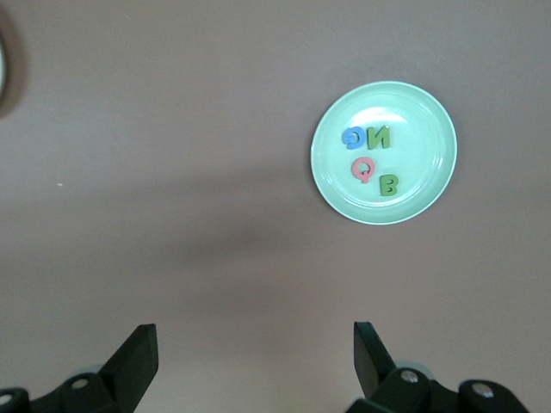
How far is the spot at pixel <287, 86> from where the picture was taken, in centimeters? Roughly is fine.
around 47 cm

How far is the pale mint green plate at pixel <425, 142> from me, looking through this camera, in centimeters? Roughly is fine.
around 47 cm

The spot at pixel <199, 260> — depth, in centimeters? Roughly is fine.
around 55 cm

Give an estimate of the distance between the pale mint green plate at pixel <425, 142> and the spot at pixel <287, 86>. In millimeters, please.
around 209 mm

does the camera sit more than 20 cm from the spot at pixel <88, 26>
yes

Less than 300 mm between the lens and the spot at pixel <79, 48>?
no

